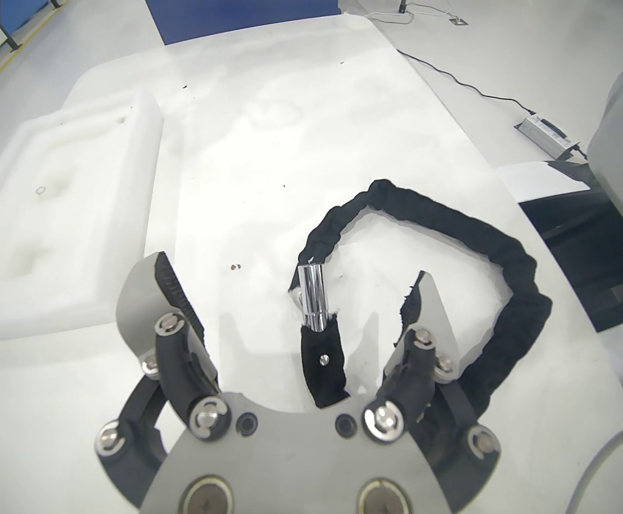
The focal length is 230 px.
Operator: Next: the spot at (216, 315) or the spot at (352, 136), which is closer to the camera?
Robot: spot at (216, 315)
Operator: At what distance from the camera does the white foam tray @ (74, 193) appear in mm? Digits only.
Robot: 228
Operator: Can you measure the spot at (352, 136) to the white foam tray @ (74, 193) in mm? Digits only.
Robot: 315
